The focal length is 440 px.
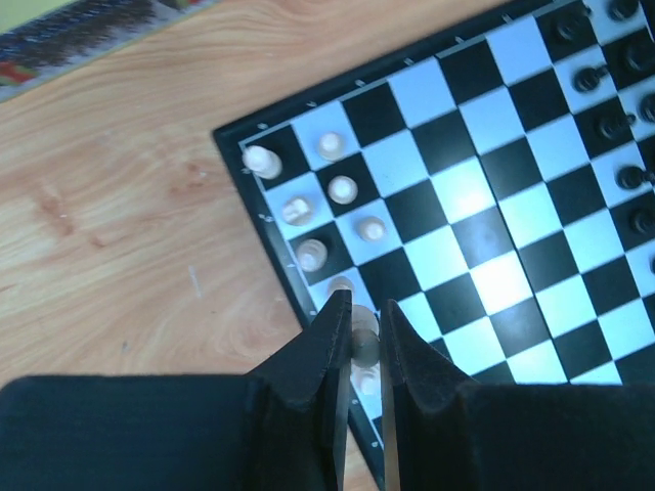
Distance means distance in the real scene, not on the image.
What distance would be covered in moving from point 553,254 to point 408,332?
202mm

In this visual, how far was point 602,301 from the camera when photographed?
266 mm

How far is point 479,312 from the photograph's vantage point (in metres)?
0.27

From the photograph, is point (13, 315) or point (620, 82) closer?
point (620, 82)

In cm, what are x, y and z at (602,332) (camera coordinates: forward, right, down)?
(26.8, 17.7, 5.6)

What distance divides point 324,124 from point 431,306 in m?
0.13

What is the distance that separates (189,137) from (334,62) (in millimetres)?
102

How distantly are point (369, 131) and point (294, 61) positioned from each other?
0.219ft

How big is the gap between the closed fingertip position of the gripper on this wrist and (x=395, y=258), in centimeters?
12.5

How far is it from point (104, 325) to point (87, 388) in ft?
0.97

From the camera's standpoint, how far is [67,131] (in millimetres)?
289

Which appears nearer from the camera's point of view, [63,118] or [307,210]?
[307,210]

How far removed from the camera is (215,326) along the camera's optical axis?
0.971 feet

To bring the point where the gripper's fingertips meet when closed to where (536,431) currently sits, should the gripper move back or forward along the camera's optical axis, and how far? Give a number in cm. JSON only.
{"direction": "back", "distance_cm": 11.8}

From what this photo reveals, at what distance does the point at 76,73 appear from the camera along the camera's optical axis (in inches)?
11.27

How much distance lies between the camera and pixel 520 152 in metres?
0.26

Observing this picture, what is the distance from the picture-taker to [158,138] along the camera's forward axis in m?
0.29

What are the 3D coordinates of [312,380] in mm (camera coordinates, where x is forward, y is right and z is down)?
(77, -2, 23)

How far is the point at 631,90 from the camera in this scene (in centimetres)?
25.5

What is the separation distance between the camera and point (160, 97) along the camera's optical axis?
285mm

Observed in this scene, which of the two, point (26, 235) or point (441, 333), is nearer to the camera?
point (441, 333)

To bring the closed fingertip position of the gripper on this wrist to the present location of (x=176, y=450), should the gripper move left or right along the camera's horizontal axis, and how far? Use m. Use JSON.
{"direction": "left", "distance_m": 0.024}

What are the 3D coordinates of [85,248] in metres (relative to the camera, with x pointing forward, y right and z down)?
(0.295, -0.153, 0.002)

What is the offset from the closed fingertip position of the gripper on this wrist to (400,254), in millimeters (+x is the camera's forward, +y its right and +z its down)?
(121, 32, -15)

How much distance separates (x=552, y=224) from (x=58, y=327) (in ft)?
1.06
